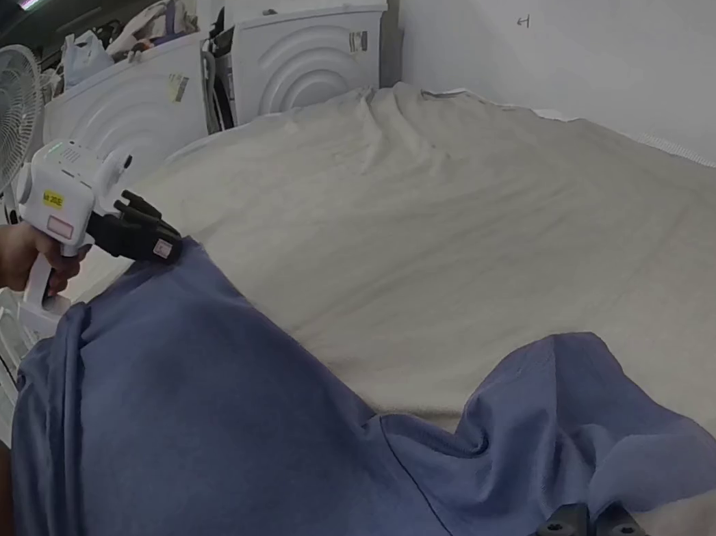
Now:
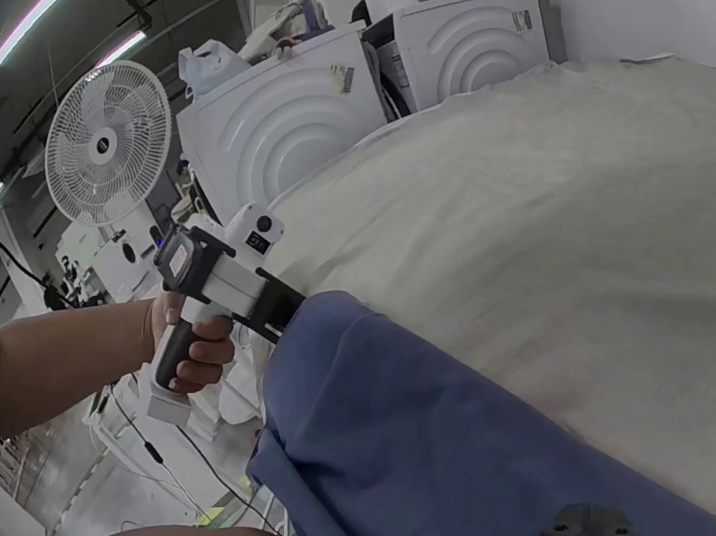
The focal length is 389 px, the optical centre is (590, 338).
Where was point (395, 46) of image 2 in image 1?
[230, 59]
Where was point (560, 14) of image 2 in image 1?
[403, 37]
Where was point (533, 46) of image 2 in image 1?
[364, 69]
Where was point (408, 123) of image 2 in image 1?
[212, 142]
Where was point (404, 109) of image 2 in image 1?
[228, 122]
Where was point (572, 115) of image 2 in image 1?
[296, 156]
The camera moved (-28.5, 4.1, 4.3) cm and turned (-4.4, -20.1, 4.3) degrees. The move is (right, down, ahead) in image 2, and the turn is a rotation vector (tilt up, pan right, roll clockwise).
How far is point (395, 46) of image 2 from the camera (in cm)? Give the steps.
Same point in image 1: (230, 59)
Lens distortion: too large to triangulate
Depth ≈ 82.0 cm
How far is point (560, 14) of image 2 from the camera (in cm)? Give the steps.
Same point in image 1: (403, 37)
Lens distortion: too large to triangulate
Depth ≈ 114.3 cm
